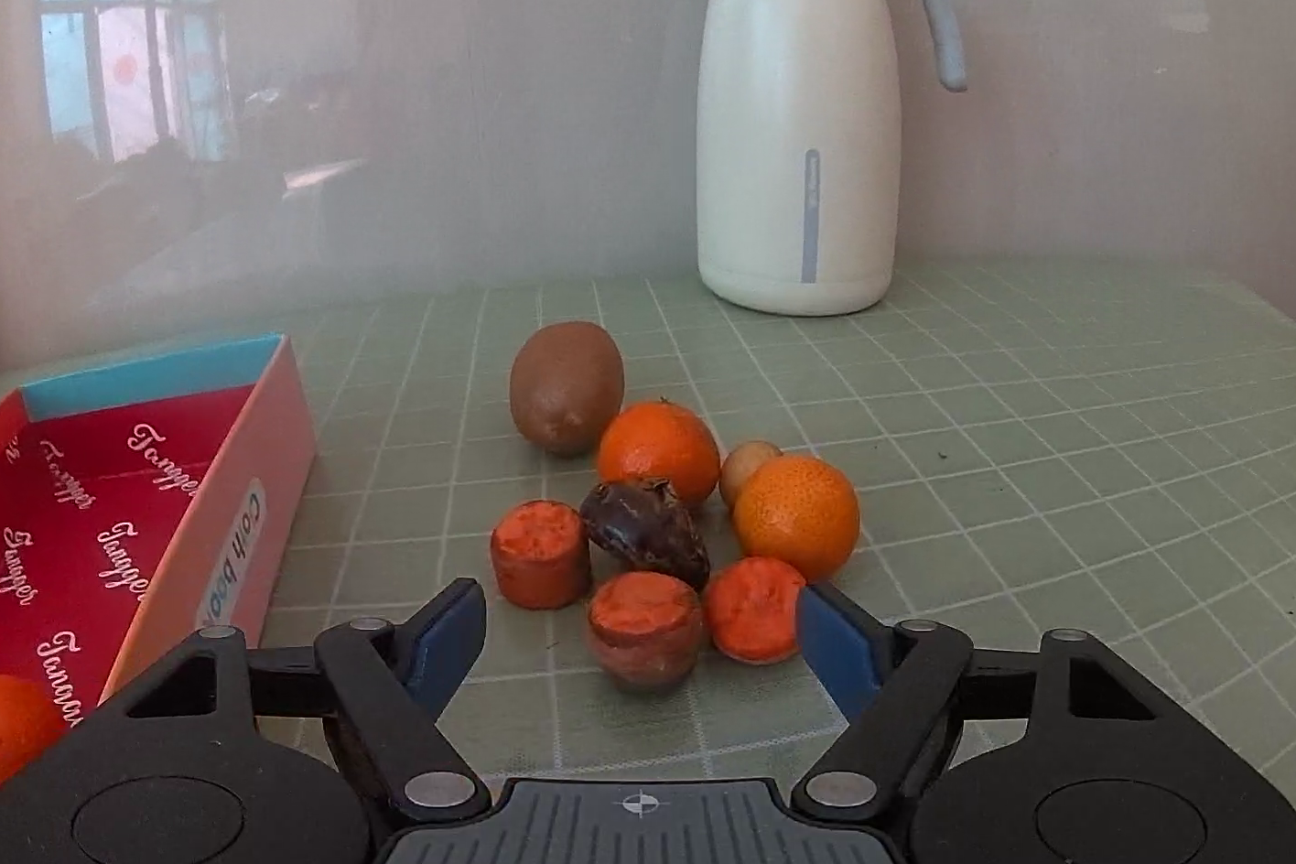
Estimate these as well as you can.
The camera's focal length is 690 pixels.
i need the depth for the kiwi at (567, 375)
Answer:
Approx. 10.0 inches.
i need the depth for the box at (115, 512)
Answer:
Approx. 9.3 inches.
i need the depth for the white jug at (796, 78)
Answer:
Approx. 12.8 inches.
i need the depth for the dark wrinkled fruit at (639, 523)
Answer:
Approx. 7.2 inches.
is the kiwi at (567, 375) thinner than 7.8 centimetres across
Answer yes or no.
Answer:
Yes.
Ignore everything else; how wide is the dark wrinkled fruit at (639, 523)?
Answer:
Approx. 1.4 inches.
